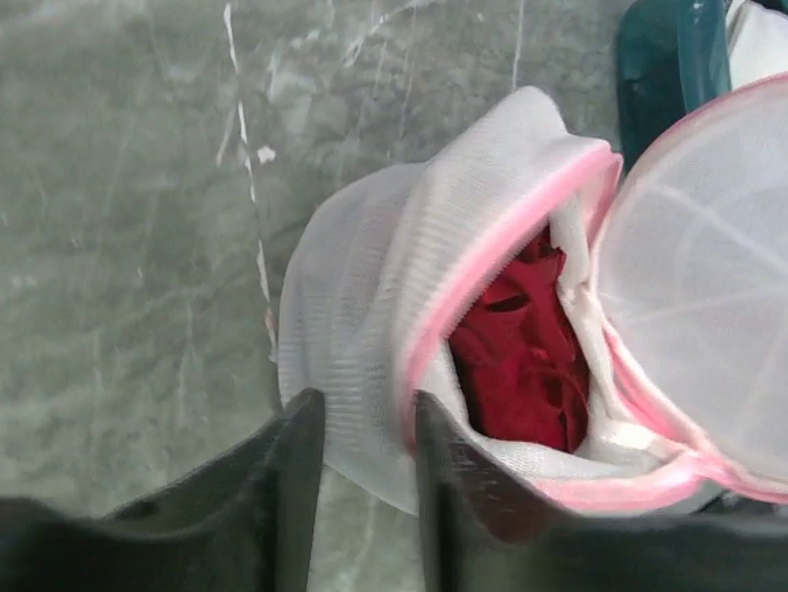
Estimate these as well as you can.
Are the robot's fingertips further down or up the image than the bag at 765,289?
down
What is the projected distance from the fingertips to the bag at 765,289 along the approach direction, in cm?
3.9
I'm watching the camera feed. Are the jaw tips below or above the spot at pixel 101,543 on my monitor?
above
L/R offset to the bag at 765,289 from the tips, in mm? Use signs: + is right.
+116
